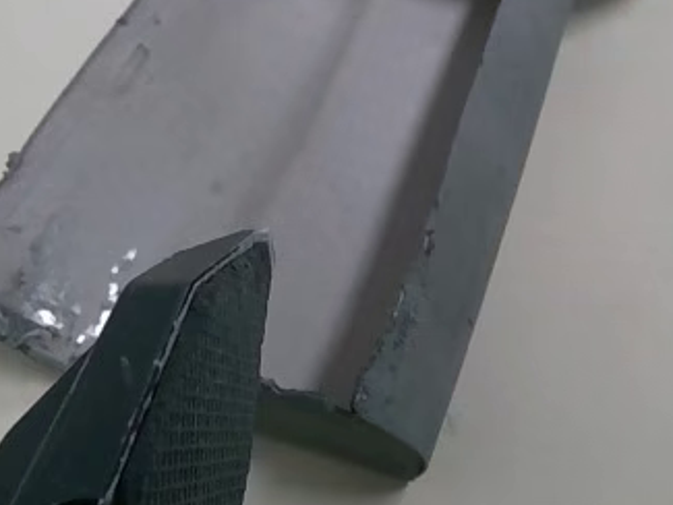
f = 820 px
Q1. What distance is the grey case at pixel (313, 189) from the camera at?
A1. approximately 23.2 cm

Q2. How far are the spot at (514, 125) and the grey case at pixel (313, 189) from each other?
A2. approximately 6.4 cm

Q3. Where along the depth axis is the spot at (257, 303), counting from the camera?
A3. approximately 10.3 cm

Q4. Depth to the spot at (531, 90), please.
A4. approximately 20.2 cm

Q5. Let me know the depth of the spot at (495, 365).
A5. approximately 19.2 cm

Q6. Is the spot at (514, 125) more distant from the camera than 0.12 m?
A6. yes

